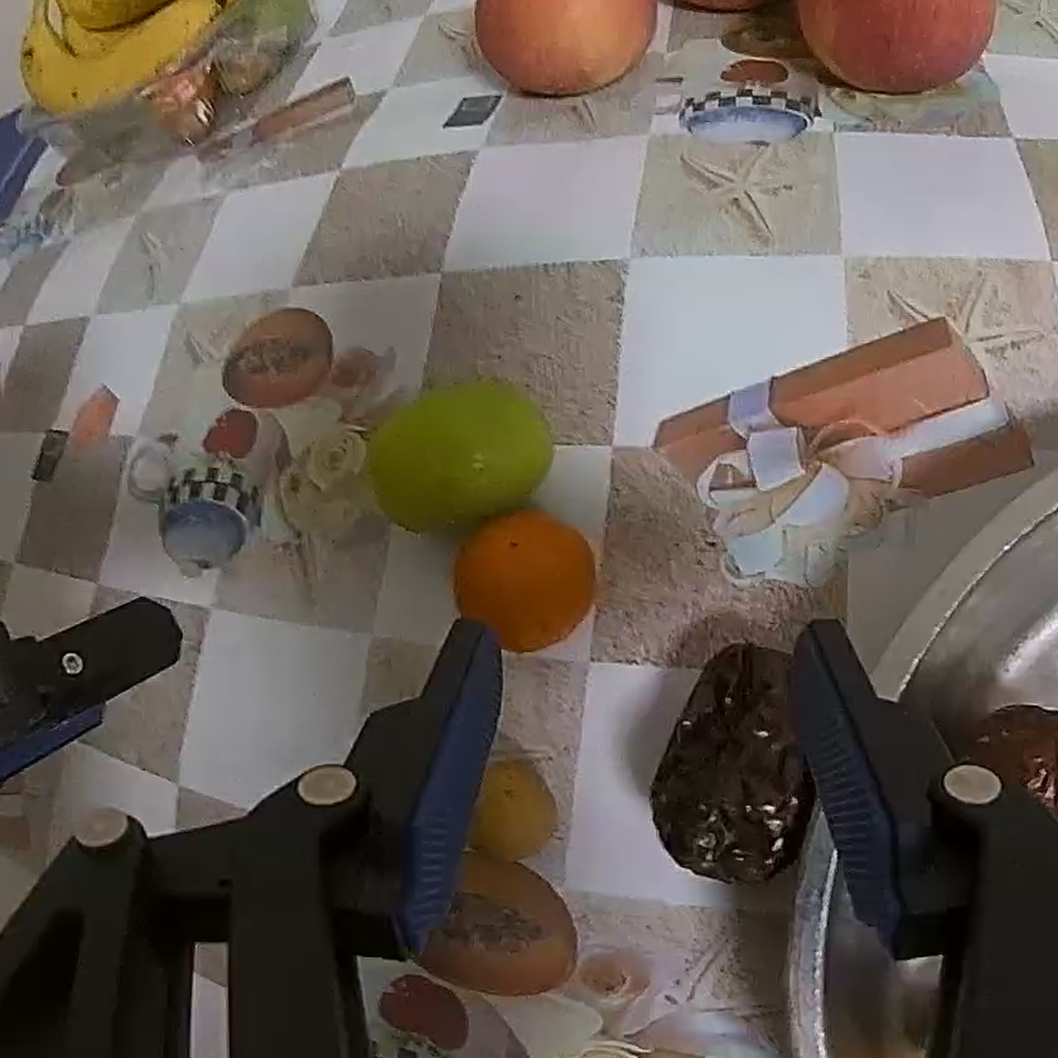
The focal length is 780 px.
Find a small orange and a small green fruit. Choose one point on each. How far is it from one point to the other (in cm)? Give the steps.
Small orange: at (529, 568), depth: about 18.4 cm
Small green fruit: at (465, 454), depth: about 19.3 cm
Gap across the image: about 3.2 cm
Depth gap = 19.3 - 18.4 = 0.9 cm
Total distance = sqrt(gap across the image^2 + depth gap^2) = sqrt(3.2^2 + 0.9^2) = 3.3 cm
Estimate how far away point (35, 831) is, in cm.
20.0
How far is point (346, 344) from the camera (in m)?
0.257
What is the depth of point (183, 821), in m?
0.196
